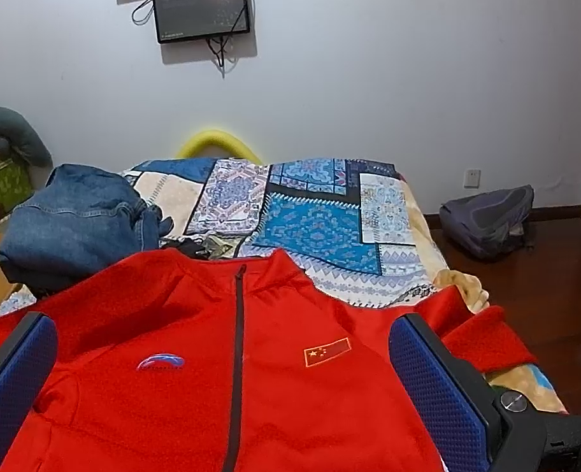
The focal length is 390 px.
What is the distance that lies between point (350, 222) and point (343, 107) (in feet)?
3.095

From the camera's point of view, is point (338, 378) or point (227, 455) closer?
point (227, 455)

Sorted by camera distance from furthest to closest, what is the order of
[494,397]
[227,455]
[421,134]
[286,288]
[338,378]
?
[421,134] > [286,288] > [338,378] > [227,455] > [494,397]

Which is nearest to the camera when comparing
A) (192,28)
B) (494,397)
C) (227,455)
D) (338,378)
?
(494,397)

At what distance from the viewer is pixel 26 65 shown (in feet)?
4.873

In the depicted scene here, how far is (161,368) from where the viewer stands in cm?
44.4

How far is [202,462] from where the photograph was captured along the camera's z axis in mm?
298

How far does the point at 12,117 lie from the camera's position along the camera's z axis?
4.741 feet

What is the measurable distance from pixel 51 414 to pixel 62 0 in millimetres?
1817

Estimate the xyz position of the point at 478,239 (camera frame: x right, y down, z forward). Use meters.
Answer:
(0.789, 0.029, 1.510)

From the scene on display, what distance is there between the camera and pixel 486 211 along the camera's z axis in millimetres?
1542

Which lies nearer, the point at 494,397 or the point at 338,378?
the point at 494,397

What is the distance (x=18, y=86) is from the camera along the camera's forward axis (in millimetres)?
1527

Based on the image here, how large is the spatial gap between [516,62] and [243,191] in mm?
1522

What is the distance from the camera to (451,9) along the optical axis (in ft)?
4.673

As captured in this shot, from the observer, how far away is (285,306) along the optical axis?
55.7 centimetres

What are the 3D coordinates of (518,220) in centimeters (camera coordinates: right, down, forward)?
(102.4, -4.5, 153.5)

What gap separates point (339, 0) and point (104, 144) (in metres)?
1.270

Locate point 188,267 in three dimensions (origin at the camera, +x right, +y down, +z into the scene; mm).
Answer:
(-150, 48, 570)

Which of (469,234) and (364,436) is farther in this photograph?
(469,234)

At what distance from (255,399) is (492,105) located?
176.0 centimetres

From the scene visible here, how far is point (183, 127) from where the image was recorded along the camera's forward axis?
1667 millimetres

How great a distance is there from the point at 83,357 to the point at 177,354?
135 mm
